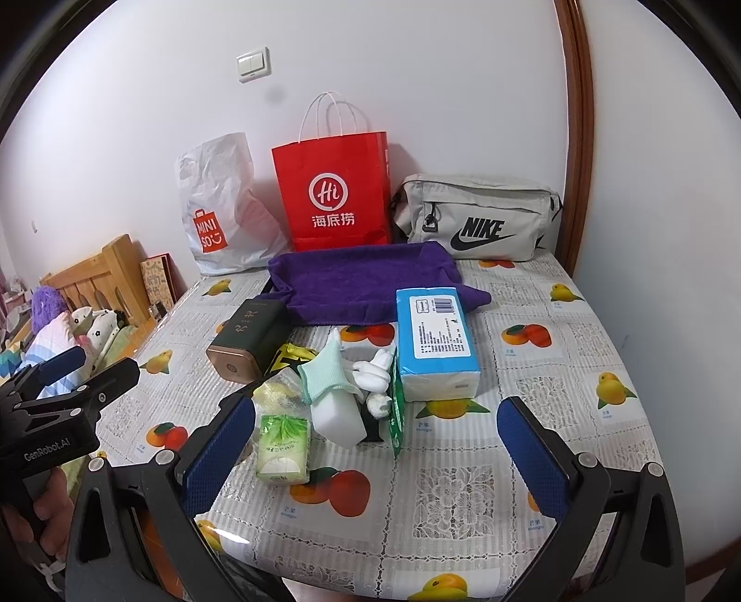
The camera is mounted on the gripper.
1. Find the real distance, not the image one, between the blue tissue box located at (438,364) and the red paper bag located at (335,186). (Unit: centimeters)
43.2 centimeters
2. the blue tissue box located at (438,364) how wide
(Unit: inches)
3.5 inches
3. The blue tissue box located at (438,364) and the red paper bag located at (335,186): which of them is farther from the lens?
the red paper bag
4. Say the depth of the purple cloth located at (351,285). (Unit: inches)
21.2 inches
